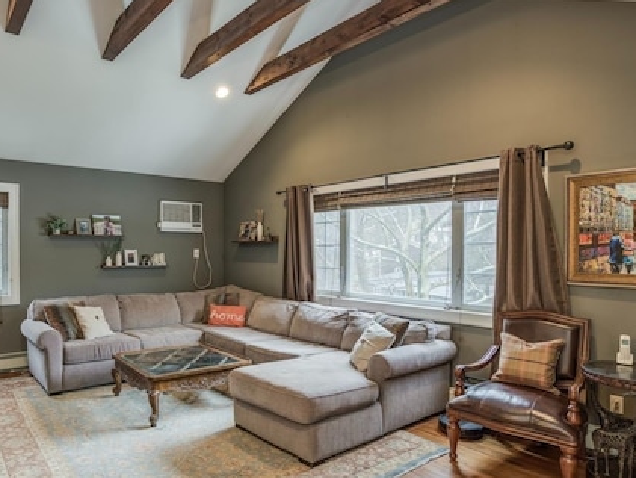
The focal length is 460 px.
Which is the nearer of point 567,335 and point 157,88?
point 567,335

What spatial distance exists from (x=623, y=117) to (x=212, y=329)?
3990mm

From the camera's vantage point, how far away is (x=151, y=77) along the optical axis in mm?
4380

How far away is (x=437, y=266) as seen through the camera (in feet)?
14.0

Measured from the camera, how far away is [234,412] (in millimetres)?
3292

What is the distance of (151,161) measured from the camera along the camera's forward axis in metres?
5.54

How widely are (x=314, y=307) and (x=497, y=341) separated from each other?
1780 mm

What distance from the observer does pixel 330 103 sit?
5.09m

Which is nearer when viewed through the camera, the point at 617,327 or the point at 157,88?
the point at 617,327

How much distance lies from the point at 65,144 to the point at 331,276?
326 centimetres

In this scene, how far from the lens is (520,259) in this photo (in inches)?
140

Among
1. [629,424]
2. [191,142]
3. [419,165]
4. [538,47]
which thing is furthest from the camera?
[191,142]

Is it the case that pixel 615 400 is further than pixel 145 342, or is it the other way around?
pixel 145 342

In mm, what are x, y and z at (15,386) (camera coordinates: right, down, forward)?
(-2928, 1424, 4021)

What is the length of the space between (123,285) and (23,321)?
1225 millimetres

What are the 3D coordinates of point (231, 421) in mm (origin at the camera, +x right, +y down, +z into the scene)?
(-670, 1410, 3397)

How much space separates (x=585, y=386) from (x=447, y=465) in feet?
3.28

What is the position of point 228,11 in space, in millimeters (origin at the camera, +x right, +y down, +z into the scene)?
(-770, -1911, 3936)

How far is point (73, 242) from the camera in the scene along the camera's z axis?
508 cm

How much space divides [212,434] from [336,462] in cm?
92

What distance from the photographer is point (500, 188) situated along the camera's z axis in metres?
3.62

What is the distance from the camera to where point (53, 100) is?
4.21m

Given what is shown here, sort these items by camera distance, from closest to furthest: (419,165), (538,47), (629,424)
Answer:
(629,424) < (538,47) < (419,165)
